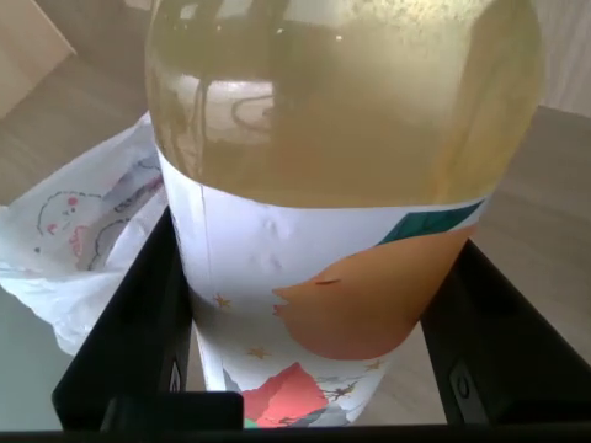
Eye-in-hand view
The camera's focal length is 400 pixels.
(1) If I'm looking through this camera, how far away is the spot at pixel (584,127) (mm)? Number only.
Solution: 424
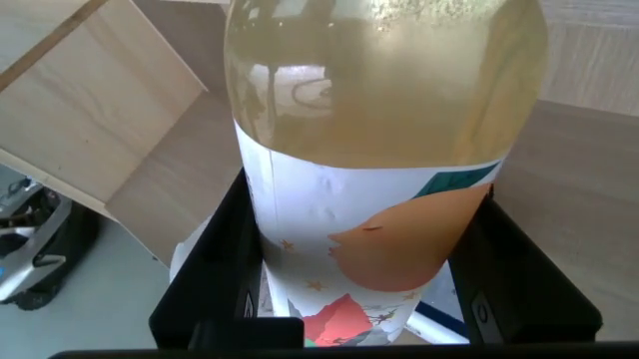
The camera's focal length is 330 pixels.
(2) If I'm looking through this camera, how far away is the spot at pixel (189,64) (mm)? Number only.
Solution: 676
